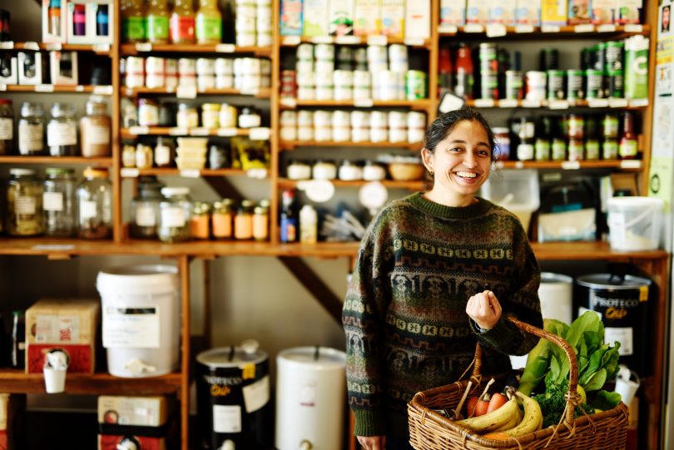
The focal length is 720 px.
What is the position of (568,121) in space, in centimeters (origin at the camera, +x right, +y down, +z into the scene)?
(127, -57, 394)

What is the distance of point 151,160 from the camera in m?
3.87

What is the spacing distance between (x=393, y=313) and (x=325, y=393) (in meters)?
1.55

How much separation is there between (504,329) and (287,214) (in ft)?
6.80

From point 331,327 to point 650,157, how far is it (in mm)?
2018

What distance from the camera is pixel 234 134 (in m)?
3.79

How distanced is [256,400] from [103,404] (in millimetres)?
742

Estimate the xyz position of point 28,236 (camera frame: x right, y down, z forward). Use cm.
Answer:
(-166, 6, 387)

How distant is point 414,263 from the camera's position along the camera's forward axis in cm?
204

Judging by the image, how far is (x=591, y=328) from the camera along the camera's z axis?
2.15 m

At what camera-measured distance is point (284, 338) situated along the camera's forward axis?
4266 millimetres

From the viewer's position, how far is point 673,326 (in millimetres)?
3609

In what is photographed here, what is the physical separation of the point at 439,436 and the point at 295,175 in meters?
2.35

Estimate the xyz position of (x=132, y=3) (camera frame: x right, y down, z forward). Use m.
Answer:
(-1.09, -1.18, 3.82)

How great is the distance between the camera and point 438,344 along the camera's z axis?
80.8 inches

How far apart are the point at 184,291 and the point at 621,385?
2.13 meters

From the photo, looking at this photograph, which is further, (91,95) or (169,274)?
(91,95)

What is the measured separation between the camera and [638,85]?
150 inches

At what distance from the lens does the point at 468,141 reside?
2029 millimetres
